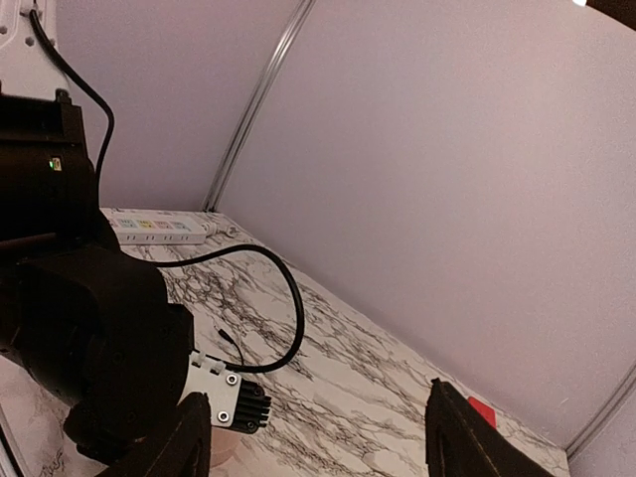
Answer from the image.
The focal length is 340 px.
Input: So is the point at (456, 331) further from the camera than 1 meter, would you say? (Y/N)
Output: N
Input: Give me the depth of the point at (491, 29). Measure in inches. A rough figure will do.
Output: 25 inches, roughly.
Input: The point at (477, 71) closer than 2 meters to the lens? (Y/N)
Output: Y
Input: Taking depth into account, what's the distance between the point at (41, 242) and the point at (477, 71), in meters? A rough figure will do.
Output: 0.84 meters
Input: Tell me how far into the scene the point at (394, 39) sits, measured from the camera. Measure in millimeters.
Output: Its depth is about 758 millimeters.
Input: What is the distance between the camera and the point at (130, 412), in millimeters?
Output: I'd say 110 millimeters.
